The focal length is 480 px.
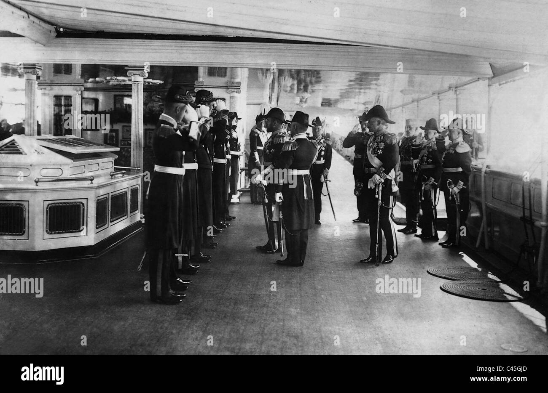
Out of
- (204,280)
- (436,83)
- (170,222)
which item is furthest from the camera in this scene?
(436,83)

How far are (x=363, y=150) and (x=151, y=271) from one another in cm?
443

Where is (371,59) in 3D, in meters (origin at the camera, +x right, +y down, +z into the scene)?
(1.26, -1.78, 6.23)

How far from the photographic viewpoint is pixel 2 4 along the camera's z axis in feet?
15.2

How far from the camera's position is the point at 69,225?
507 cm

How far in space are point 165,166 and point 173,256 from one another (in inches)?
33.0

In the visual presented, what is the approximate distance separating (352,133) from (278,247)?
258 cm

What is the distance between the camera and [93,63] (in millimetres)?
6234

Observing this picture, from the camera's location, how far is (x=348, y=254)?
590 centimetres

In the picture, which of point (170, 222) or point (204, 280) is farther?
point (204, 280)

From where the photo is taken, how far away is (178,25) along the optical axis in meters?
5.33

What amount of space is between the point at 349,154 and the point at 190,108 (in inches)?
714

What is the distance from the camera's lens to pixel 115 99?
11.1m

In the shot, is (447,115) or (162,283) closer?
(162,283)

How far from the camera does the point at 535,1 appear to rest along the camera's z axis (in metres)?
3.31

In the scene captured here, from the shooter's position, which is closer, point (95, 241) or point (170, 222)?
point (170, 222)

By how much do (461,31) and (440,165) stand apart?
2959 millimetres

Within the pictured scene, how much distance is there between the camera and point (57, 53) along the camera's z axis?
20.7 ft

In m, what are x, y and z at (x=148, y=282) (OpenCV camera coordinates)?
(-1.12, 0.77, 4.30)

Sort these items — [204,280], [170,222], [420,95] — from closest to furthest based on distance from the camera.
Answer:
[170,222], [204,280], [420,95]

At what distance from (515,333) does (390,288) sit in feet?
4.12

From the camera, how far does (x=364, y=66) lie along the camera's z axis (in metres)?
6.23

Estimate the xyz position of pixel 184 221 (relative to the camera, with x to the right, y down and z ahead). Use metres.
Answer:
(-0.77, 0.21, 4.16)
